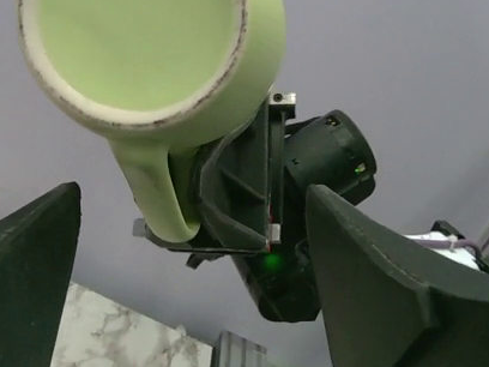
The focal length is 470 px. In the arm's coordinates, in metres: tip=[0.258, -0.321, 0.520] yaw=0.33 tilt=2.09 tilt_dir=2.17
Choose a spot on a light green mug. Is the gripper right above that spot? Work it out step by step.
Light green mug: pixel (152, 8)
Spot straight below the gripper: (186, 206)
Error right in the image ≈ -0.030 m
Error up in the image ≈ -0.029 m (measured in the arm's xy plane; from this camera angle, the point appears above the landing spot)
Image right, in the arm's axes = (cos(yaw), sin(yaw)) = (cos(0.33), sin(0.33)) = (0.946, 0.324)
Image up, in the arm's axes = (-sin(yaw), cos(yaw)) = (-0.324, 0.946)
Move = error right × image right + error up × image up = -0.030 × (0.946, 0.324) + (-0.029) × (-0.324, 0.946) = (-0.019, -0.037) m
Target = tip + move = (0.258, -0.321) + (-0.019, -0.037) = (0.239, -0.358) m
Distance to move = √((-0.019)² + (-0.037)²) = 0.042 m
Lined up (within 0.02 m)? 0.042 ≥ 0.02, so no
